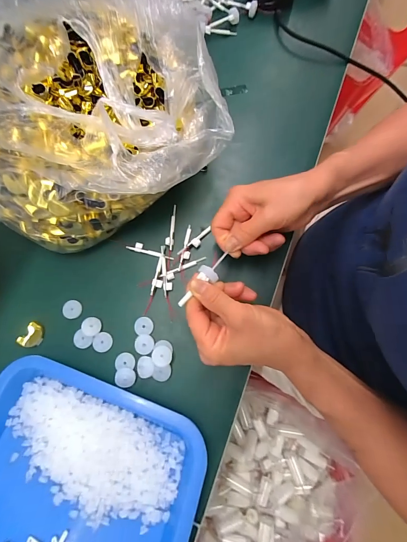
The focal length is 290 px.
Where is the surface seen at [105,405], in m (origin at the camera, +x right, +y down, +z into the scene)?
(-0.101, 0.134, 0.306)

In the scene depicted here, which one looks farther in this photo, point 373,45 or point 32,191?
point 373,45

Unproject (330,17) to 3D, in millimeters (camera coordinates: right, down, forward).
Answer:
(197, -395, 419)

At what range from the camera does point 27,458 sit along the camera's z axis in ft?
0.983

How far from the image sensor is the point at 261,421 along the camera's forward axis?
603mm

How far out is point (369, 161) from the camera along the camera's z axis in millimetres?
302

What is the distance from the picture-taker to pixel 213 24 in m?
0.403

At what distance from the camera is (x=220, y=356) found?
0.269m

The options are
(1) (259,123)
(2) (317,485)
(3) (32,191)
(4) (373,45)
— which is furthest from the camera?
(4) (373,45)

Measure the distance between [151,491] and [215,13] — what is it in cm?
63.1

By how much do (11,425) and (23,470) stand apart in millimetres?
43

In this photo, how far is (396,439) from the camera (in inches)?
10.95

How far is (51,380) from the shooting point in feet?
1.040

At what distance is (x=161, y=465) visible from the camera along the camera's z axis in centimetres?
29.8

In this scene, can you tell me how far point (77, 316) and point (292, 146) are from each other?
35.3 cm

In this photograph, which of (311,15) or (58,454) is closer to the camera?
(58,454)

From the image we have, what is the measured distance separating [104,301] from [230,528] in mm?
483

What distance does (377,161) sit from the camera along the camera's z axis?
0.304 metres

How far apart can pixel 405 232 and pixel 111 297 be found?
29.3 cm

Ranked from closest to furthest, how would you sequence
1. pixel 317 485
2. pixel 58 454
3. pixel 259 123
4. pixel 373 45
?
pixel 58 454 → pixel 259 123 → pixel 317 485 → pixel 373 45

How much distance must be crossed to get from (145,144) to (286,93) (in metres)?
0.264

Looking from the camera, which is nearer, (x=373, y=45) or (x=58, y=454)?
(x=58, y=454)

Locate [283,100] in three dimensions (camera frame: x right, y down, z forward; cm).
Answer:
(11.6, -25.2, 40.3)
